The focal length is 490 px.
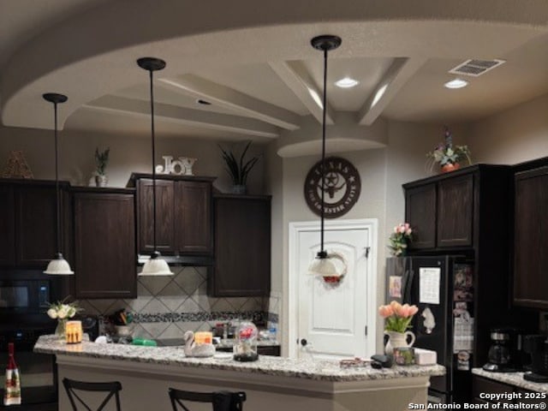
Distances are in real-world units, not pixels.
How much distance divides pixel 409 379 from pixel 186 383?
1.30 metres

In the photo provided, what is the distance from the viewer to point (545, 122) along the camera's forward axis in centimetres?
399

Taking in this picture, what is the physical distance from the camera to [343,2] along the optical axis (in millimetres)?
2098

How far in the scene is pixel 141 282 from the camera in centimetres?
536

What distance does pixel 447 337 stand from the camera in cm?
382

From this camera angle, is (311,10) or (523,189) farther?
(523,189)

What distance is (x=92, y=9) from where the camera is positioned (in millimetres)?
2561

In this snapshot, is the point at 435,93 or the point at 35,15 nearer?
the point at 35,15

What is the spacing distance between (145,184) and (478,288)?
3249 mm

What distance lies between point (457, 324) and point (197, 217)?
275cm

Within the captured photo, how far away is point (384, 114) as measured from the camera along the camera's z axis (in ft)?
15.2

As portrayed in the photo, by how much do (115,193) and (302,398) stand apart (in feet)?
10.3

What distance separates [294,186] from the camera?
527 cm

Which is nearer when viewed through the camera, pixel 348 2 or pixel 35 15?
pixel 348 2

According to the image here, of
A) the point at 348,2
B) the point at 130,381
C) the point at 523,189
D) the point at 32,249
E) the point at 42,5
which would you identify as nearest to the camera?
the point at 348,2

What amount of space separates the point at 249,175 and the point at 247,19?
3672 mm

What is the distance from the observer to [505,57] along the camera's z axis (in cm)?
329

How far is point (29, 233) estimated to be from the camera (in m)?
4.50

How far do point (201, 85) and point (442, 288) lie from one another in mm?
2430

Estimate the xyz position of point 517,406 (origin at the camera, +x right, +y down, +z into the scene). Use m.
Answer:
(1.65, 1.36, 3.36)

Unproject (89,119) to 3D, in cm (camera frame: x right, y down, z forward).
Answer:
(-179, -83, 479)

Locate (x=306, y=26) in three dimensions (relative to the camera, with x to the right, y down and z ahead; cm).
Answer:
(14, -78, 214)

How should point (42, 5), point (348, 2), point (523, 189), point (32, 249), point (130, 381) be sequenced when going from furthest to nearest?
point (32, 249) → point (523, 189) → point (130, 381) → point (42, 5) → point (348, 2)
